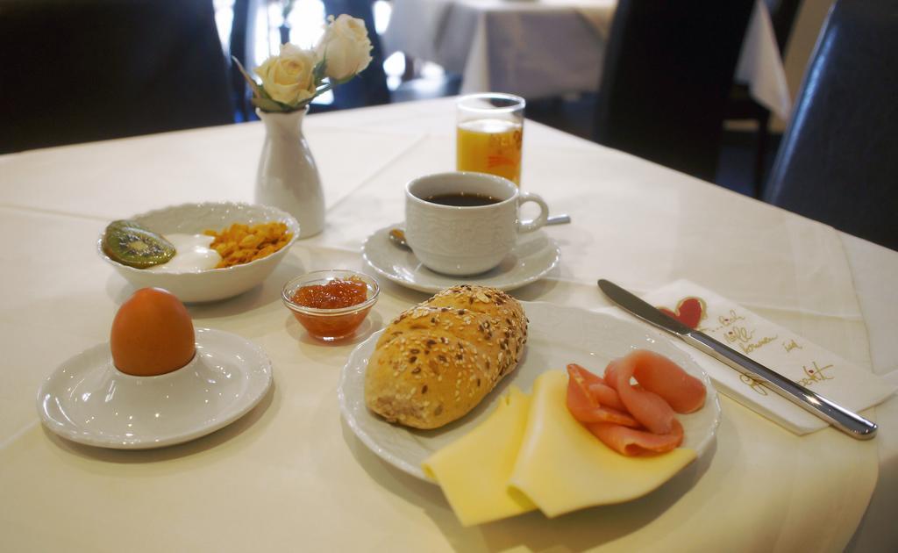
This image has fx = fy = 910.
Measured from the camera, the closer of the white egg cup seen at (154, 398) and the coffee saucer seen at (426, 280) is the white egg cup.
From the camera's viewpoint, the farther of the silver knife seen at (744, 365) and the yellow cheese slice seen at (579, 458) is the silver knife.
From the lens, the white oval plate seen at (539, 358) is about 21.3 inches away.
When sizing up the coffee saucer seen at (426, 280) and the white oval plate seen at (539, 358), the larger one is the white oval plate.
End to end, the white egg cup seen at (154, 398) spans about 5.0 inches.
